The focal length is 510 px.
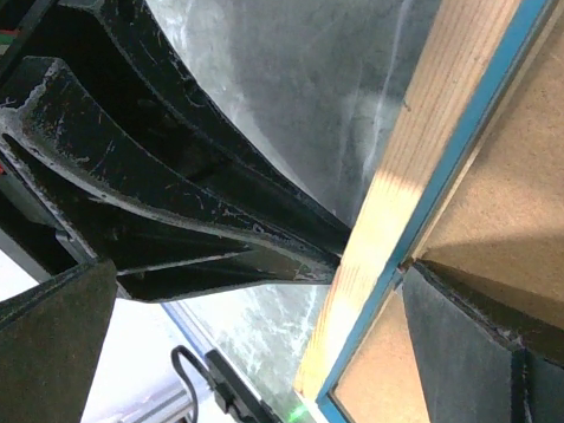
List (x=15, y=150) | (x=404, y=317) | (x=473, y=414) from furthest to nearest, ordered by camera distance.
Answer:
(x=404, y=317), (x=15, y=150), (x=473, y=414)

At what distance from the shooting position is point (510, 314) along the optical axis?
0.318 ft

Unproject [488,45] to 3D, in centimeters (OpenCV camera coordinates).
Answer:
(3.7, -3.0, 9.2)

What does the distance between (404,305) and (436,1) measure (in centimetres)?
9.0

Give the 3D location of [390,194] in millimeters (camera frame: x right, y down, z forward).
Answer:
(28, -4, 131)

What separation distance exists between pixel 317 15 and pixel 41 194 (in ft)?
0.311

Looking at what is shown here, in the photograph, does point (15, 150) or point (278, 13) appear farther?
point (278, 13)

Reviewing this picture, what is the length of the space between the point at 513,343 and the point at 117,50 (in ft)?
0.385

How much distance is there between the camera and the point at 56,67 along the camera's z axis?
118 mm

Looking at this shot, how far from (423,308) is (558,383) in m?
0.061

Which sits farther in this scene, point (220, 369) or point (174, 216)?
point (220, 369)

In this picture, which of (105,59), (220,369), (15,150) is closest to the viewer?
(15,150)

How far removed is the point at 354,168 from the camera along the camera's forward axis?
174mm

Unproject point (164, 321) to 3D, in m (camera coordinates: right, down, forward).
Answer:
(-0.143, 0.135, 0.628)

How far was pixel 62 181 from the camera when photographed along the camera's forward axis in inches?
5.36

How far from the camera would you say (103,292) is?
0.452 feet

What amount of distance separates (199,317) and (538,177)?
0.408 m

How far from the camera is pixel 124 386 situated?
704 mm

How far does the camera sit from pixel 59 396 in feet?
0.365

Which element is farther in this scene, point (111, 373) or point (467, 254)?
point (111, 373)

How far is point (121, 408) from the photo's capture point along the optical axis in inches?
28.27

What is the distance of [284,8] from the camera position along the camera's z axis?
0.551 ft

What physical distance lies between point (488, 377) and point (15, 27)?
0.139m
